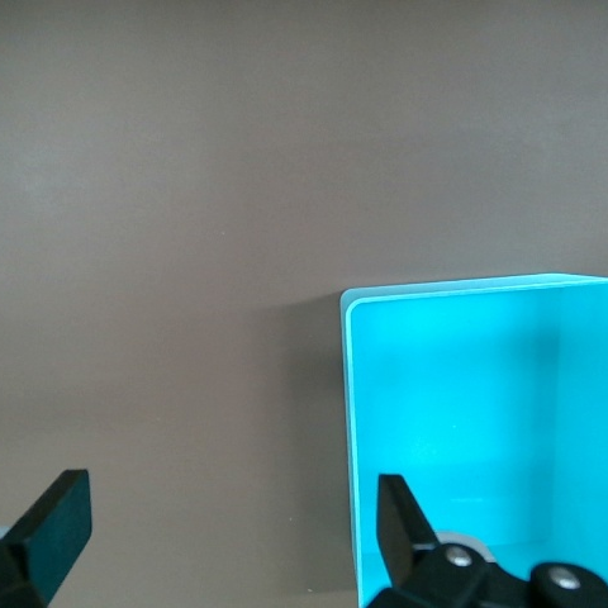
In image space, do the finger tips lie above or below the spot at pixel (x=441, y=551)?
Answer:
above
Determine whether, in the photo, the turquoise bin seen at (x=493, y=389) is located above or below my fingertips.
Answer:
above
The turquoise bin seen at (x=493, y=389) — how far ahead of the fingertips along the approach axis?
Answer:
337 mm
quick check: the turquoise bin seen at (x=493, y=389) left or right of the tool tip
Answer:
right
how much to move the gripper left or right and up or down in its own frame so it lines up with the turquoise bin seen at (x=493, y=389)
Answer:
246 mm right; 67 mm down
